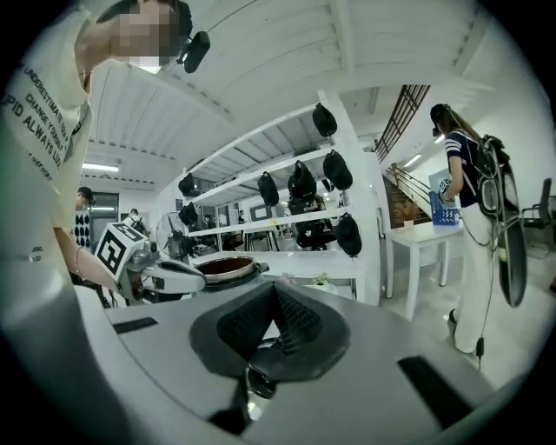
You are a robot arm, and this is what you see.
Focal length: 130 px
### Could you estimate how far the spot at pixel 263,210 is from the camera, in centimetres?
Roughly 126 cm

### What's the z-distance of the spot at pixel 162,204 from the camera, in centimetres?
Roughly 371 cm

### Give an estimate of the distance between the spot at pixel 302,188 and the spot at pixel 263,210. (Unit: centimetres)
Roughly 53 cm

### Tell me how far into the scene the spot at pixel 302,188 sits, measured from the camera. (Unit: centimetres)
Roughly 84 cm

